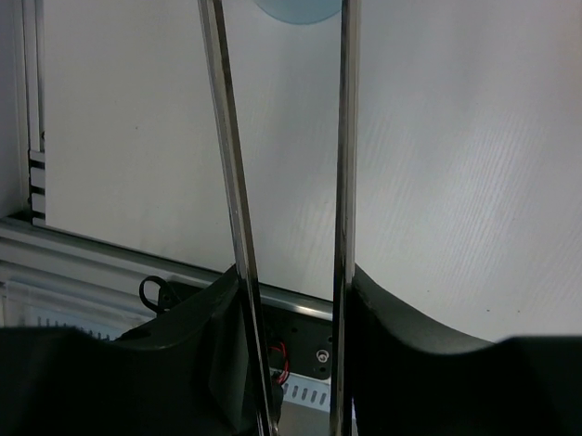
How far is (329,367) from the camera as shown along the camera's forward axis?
392 mm

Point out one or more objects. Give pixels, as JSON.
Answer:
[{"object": "light blue lunch box", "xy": [298, 6]}]

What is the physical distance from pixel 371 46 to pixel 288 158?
116 mm

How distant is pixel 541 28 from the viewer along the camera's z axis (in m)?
0.27

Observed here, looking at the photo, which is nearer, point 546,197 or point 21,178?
point 546,197

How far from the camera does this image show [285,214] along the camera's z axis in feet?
1.15

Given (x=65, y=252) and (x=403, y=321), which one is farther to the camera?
(x=65, y=252)

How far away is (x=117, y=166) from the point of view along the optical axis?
1.180ft

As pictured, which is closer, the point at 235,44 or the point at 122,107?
the point at 235,44

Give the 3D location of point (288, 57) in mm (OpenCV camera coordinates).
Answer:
(-2, -136, 306)

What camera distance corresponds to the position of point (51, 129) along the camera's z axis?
1.171 ft

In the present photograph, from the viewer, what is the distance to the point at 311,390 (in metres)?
0.41

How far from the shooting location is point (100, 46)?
0.33 metres

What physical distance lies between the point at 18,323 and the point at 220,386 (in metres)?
0.48

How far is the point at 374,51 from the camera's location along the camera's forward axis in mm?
296

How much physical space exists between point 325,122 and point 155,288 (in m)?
0.25

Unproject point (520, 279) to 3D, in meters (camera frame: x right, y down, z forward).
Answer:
(0.218, 0.059, 0.339)

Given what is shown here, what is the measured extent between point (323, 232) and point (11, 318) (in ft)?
1.30
